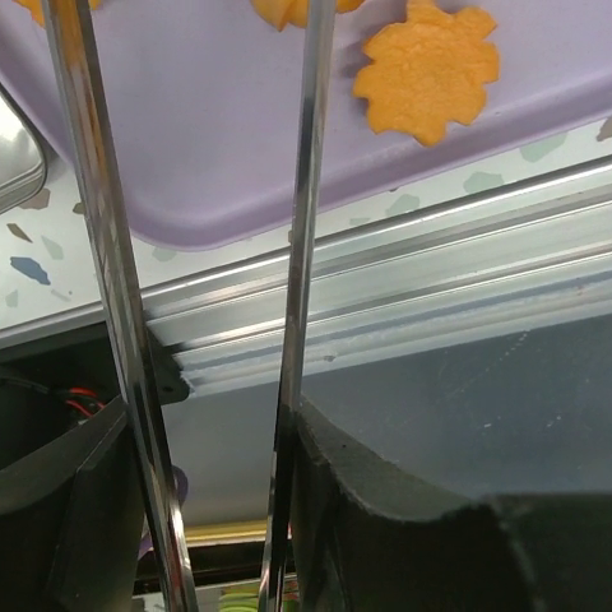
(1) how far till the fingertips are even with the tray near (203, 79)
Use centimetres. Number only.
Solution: 8.7
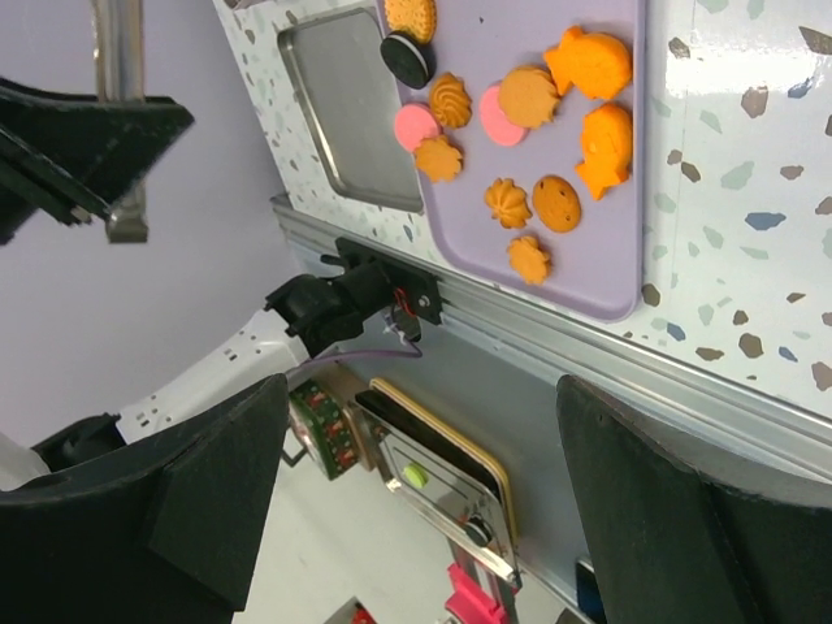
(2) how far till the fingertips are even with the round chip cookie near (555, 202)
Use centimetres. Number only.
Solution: 22.2
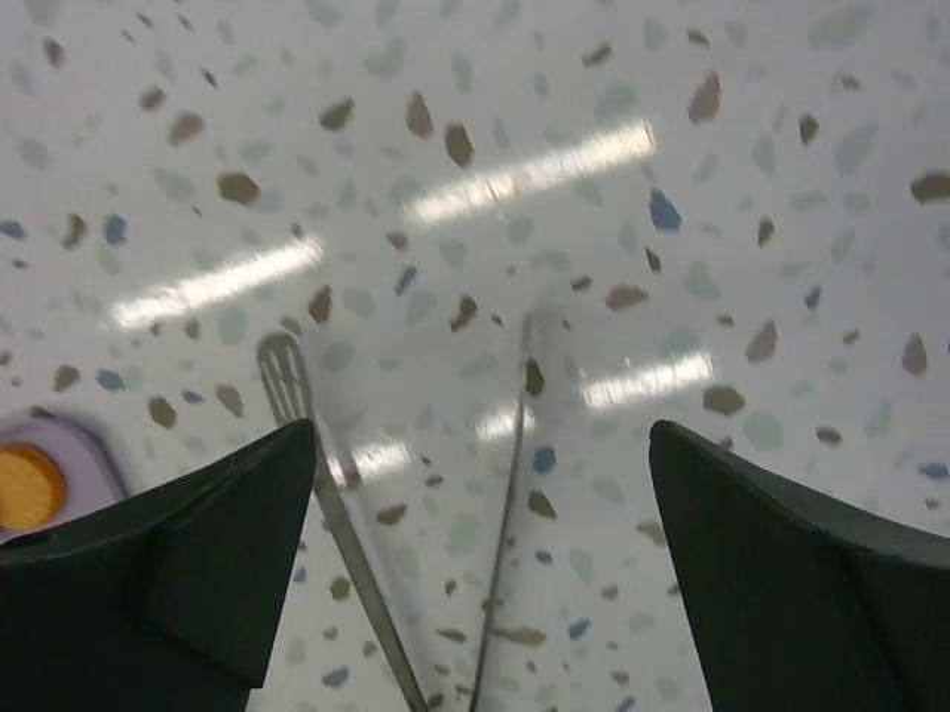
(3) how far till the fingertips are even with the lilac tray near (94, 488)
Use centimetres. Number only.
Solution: 7.3
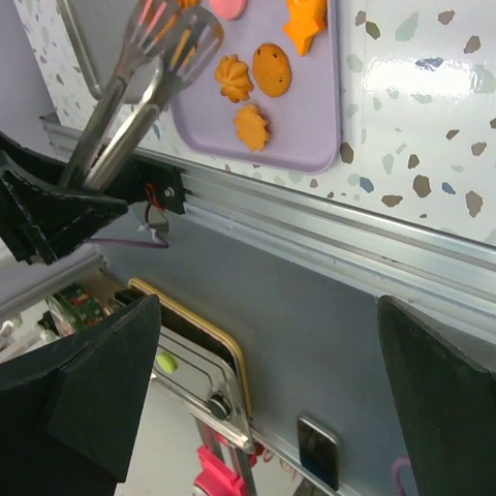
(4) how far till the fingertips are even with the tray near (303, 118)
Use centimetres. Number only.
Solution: 24.2
